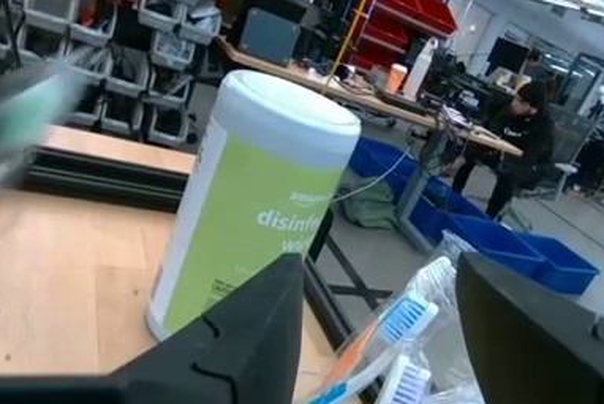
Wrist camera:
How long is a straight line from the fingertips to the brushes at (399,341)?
About 13.7 cm straight-line.
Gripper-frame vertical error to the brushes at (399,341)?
Go 9.4 cm down.
